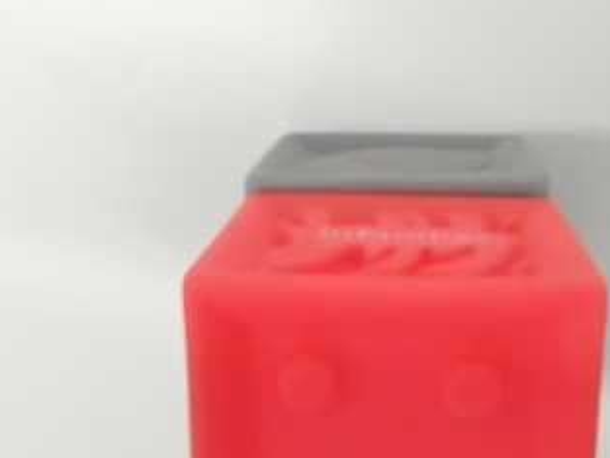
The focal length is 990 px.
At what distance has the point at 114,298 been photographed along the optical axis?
0.241 metres

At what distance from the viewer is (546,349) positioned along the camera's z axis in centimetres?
12.5

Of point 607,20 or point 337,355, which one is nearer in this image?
point 337,355

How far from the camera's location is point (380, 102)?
0.225 m

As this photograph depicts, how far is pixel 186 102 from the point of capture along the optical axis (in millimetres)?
230

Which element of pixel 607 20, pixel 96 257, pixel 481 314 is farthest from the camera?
pixel 96 257

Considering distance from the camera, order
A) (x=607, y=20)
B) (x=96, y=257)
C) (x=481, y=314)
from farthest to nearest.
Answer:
(x=96, y=257), (x=607, y=20), (x=481, y=314)

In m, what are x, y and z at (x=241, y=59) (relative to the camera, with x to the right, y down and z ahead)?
(-0.014, -0.037, 0.226)

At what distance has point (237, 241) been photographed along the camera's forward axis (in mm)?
145

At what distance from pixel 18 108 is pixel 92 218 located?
0.095 ft

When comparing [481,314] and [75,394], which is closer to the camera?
[481,314]

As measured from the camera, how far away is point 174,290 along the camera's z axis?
23.9 cm

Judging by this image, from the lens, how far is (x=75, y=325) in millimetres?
244

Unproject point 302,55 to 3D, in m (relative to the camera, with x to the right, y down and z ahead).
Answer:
(0.000, -0.038, 0.225)

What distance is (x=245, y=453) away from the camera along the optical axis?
0.433 feet

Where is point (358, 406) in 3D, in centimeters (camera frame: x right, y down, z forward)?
(0.7, 2.3, 12.9)

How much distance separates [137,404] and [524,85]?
0.394 ft

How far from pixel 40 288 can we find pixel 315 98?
8.0cm

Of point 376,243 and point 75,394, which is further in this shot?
point 75,394

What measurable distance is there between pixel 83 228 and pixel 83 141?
20mm

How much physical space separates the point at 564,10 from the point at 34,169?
0.409 ft

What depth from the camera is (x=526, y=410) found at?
127 mm
